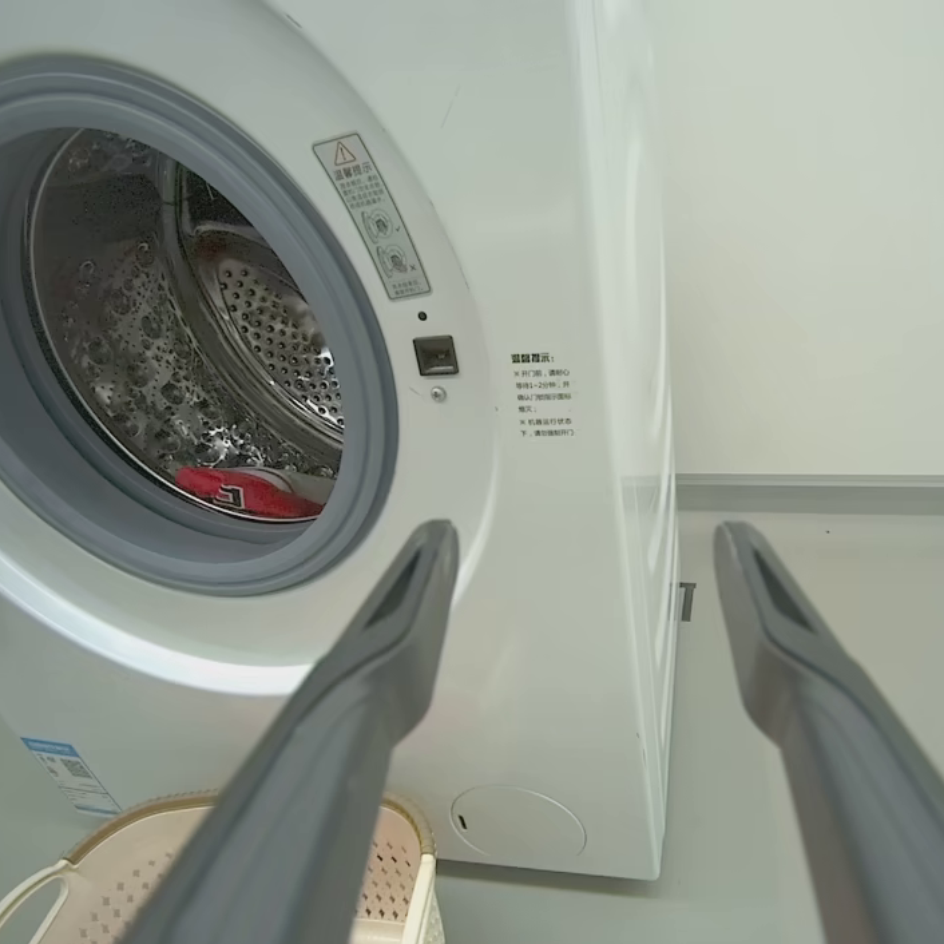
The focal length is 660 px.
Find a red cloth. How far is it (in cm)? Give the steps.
Location: (236, 490)
Edges: (183, 488), (304, 497)
Apparent span = √((304 − 183)² + (497 − 488)²) = 121 px
Actual span ≈ 9.2 cm
Distance = focal length × actual span ÷ apparent span = 660 × 9.2 ÷ 121 = 50.2 cm
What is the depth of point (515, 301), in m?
0.296
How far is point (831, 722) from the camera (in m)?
0.070
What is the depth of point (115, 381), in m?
0.554
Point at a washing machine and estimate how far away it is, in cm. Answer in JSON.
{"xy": [201, 262], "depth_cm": 69.3}
